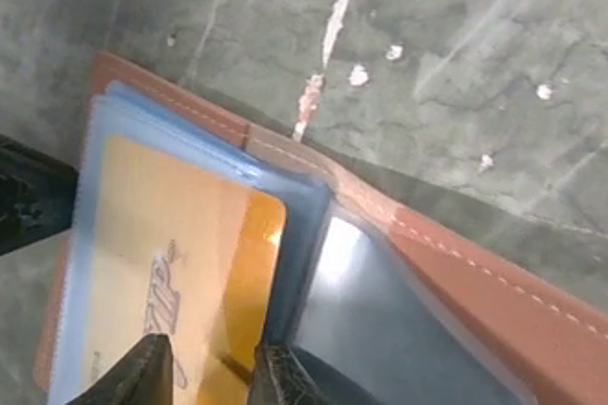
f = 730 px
For the fingertips to be even with the gold credit card, the arm must advance 22 mm.
